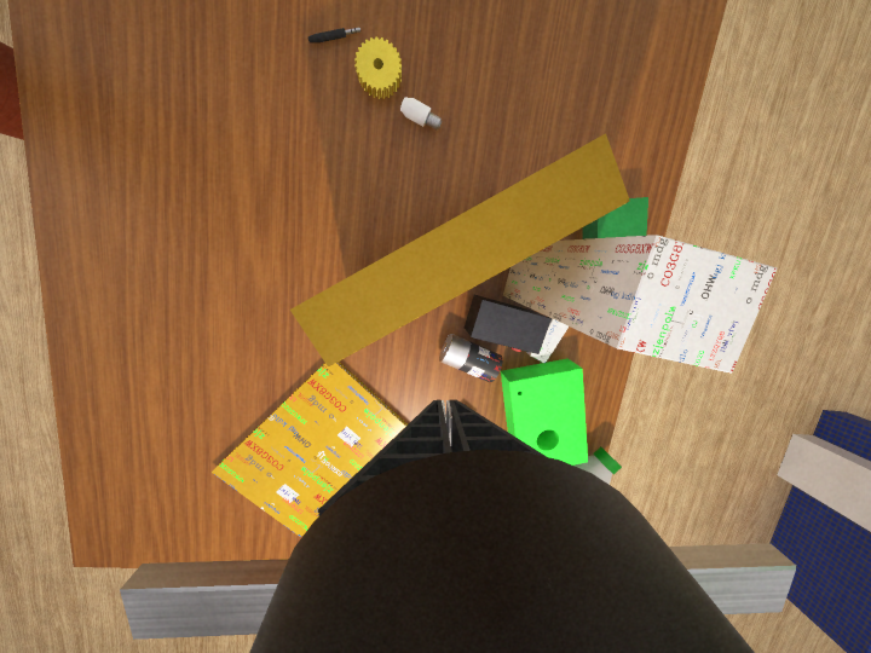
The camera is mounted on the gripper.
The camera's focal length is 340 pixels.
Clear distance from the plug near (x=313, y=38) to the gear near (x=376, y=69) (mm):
15
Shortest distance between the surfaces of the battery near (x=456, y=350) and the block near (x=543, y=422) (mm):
14
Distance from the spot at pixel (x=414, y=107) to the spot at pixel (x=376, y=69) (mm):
43
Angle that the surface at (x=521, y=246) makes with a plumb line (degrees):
90
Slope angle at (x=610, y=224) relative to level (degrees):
0
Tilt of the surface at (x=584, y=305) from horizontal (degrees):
90
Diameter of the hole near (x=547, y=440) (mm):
26
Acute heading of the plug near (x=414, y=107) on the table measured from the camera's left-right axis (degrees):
25
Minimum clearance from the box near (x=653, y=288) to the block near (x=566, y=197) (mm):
15
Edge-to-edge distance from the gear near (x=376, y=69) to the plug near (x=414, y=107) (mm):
11
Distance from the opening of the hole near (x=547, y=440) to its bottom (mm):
31
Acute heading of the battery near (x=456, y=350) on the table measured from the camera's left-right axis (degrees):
25
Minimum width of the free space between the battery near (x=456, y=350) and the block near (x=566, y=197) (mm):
65
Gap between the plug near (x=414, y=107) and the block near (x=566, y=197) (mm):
80
